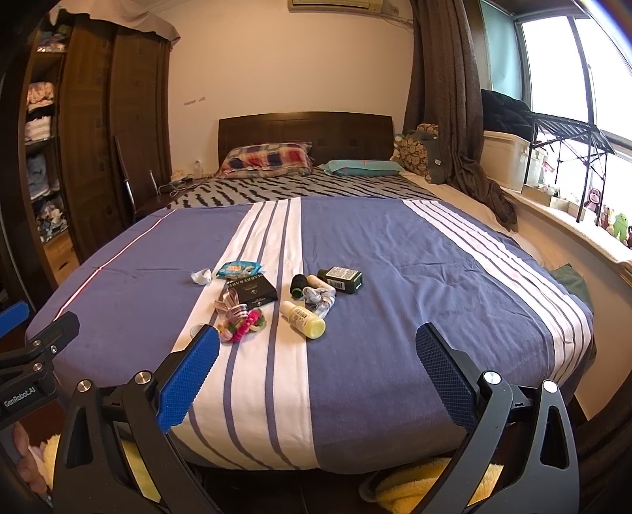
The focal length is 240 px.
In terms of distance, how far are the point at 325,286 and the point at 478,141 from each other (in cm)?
142.6

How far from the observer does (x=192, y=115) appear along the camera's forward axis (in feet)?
5.57

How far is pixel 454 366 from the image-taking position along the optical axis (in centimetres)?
7.5

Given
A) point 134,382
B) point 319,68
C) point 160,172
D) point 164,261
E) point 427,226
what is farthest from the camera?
point 160,172

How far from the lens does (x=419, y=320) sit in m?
0.35

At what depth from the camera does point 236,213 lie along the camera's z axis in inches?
34.38

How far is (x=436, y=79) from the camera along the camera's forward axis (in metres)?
1.18

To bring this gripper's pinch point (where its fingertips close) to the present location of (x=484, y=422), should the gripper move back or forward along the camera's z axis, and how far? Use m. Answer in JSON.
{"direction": "back", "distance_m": 0.085}

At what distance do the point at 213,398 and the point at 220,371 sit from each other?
39mm

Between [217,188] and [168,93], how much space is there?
1387 mm

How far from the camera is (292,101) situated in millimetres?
1712

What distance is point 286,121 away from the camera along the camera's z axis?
1.74 metres

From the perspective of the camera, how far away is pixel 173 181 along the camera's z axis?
1.81 metres

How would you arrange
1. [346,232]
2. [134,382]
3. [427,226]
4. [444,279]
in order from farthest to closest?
1. [427,226]
2. [346,232]
3. [444,279]
4. [134,382]

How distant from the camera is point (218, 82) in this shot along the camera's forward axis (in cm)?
157.5

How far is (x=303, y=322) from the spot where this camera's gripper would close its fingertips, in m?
0.20

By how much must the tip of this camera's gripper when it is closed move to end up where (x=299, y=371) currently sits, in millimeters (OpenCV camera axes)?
(-21, 100, 150)

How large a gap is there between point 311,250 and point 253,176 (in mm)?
1189

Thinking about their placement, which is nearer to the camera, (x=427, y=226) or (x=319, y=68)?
(x=427, y=226)

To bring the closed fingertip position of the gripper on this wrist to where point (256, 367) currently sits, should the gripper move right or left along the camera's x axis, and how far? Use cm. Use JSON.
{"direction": "left", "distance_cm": 7.7}

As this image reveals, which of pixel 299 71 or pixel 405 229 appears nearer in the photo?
pixel 405 229

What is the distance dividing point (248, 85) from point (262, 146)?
2.251 feet

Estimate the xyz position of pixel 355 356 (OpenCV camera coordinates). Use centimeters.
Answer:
(5.1, 12.4, 29.6)

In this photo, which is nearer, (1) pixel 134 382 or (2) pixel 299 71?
(1) pixel 134 382

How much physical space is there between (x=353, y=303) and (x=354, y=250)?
207mm

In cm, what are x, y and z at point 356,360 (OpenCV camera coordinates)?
(5.2, 12.7, 29.0)

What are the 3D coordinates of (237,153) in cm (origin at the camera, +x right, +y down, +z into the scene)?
(-56.2, -76.7, 156.8)
